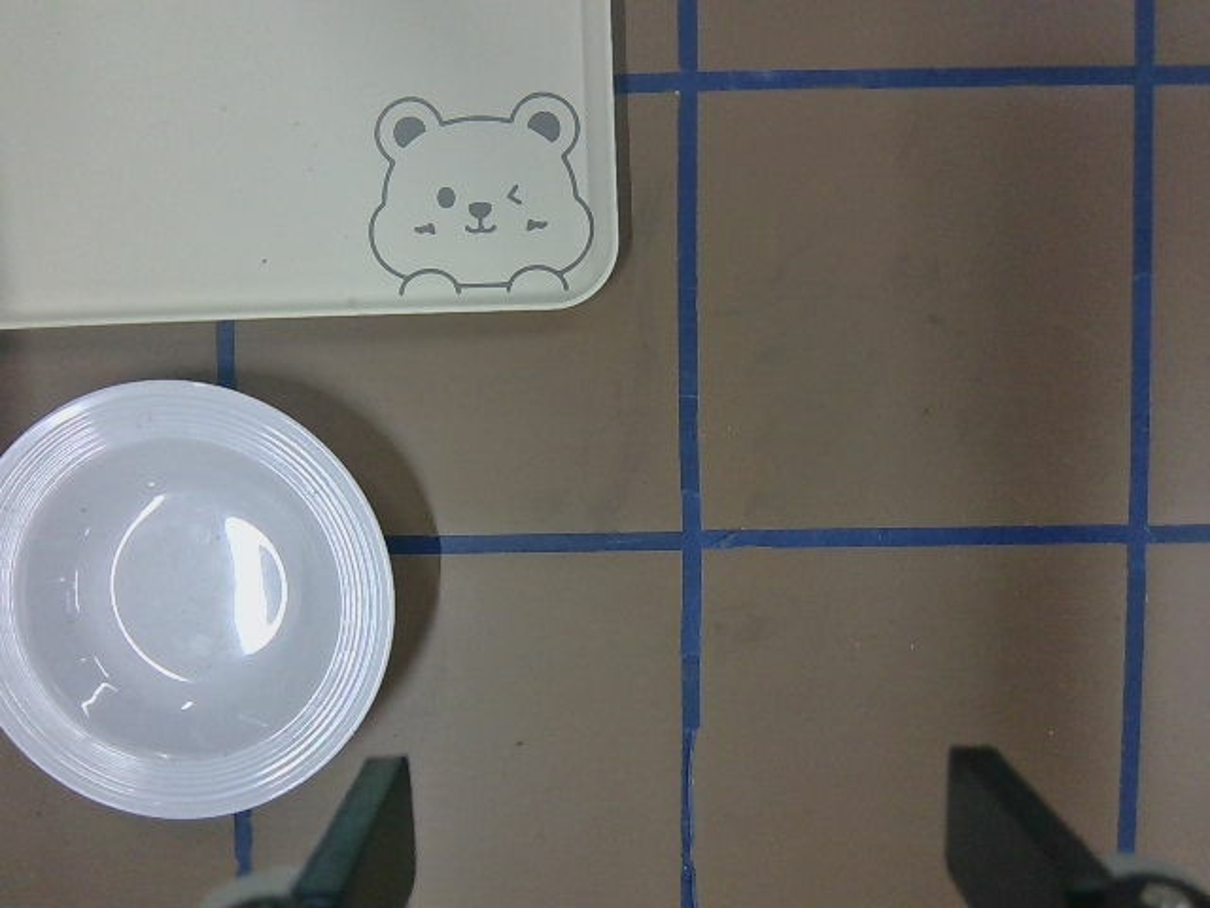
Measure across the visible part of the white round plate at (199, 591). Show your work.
Physical span ~ 22.4 cm
Edges: (197, 384), (197, 816)
Span in pixels = 816 - 384 = 432 px
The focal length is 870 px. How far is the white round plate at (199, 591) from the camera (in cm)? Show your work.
Depth = focal length * physical span / span in pixels = 870 * 22.4 / 432 = 45.1 cm
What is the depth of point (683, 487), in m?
0.47
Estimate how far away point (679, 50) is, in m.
0.45
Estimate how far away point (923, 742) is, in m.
0.47
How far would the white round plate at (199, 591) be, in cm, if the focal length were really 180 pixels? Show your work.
Depth = focal length * physical span / span in pixels = 180 * 22.4 / 432 = 9.3 cm
